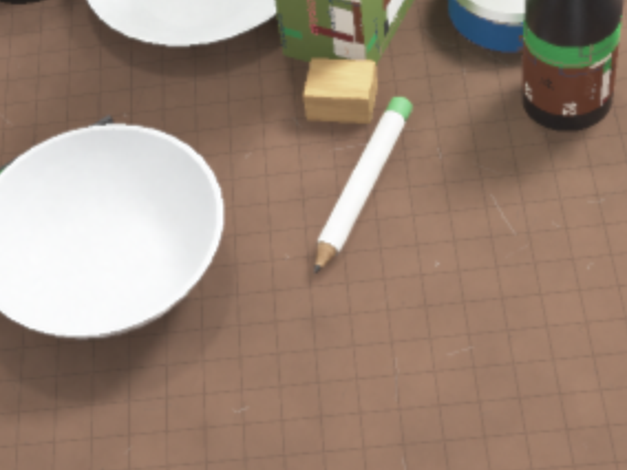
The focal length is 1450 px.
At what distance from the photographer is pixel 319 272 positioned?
0.832 meters

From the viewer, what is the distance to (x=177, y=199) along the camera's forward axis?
0.852 meters

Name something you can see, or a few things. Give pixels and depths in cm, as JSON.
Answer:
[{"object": "bottle", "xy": [570, 34], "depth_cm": 80.5}, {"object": "bowl", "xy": [96, 230], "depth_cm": 85.9}]

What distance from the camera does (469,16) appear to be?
2.950 ft

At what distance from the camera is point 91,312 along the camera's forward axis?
2.706 ft

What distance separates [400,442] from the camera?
76.5 centimetres

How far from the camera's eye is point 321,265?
2.704 feet
